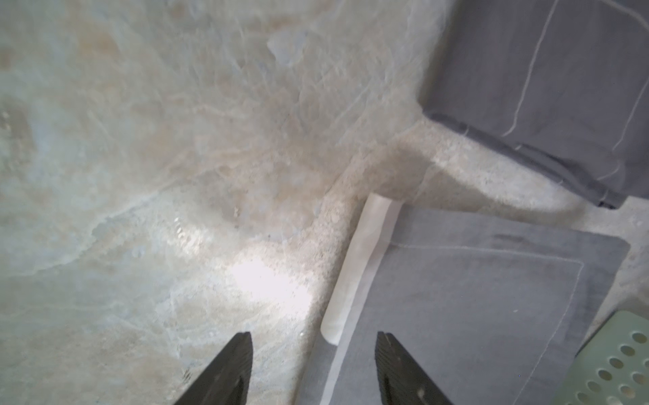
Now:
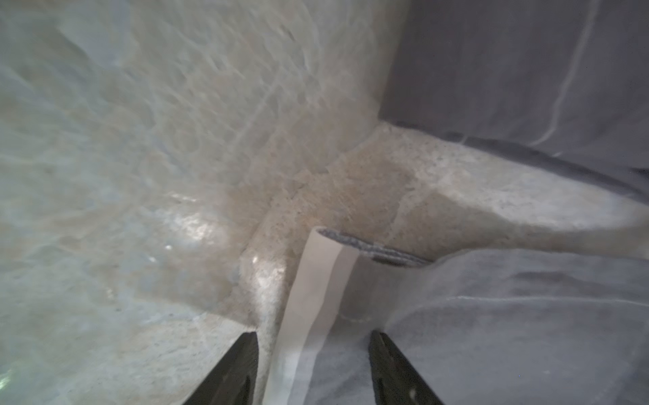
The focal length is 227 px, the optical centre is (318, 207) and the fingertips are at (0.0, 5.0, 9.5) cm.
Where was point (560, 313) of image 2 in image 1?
[521, 264]
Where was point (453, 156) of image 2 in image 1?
[458, 144]
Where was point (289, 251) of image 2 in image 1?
[355, 196]
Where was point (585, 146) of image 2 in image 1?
[532, 137]
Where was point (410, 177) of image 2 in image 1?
[433, 154]
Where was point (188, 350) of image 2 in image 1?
[271, 269]
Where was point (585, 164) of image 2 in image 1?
[533, 157]
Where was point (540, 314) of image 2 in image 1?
[509, 263]
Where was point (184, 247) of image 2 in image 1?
[292, 183]
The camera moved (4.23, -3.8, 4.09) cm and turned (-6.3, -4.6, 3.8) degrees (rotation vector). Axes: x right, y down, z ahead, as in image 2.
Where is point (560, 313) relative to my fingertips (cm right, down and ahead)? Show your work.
In image 1: (521, 264)
Lens distortion: small
Without the rotation = (521, 264) rotated by (6.3, 4.6, -3.8) degrees = (555, 227)
Shift in y = 227 - 313 = -86 px
Pixels from centre = 227 - 207 = 20 px
Depth = (focal length × move down - pixels from centre × move ahead) / shift = (227 × (-3.8) - 20 × 4.09) / (-86) = (-862.6 - 81.8) / (-86) = -944.4 / (-86) = 11.0 cm
Right of the camera ≈ 11.8 cm
Down from the camera ≈ 4.8 cm
From the fingertips = (right, down, depth) - fingertips = (11.8, 4.8, 11.0) - (0.0, 5.0, 9.5) = (11.8, -0.2, 1.5) cm
Between the fingers? no
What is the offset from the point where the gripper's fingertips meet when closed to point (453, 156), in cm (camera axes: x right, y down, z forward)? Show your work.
In image 1: (458, 144)
Lens distortion: small
Without the rotation = (458, 144) rotated by (6.3, 4.6, -3.8) degrees = (485, 101)
Shift in y = 101 - 156 = -55 px
Pixels from centre = 101 - 207 = -106 px
Depth = (focal length × move down - pixels from centre × move ahead) / shift = (227 × (-3.8) - (-106) × 4.09) / (-55) = (-862.6 - (-433.54)) / (-55) = -429.06 / (-55) = 7.8 cm
Right of the camera = (x - centre x) × depth / focal length = (453 - 318) × 7.8 / 227 = 4.6 cm
Down from the camera = (y - centre y) × depth / focal length = (156 - 207) × 7.8 / 227 = -1.8 cm
From the fingertips = (right, down, depth) - fingertips = (4.6, -1.8, 7.8) - (0.0, 5.0, 9.5) = (4.6, -6.8, -1.7) cm
Between the fingers? no
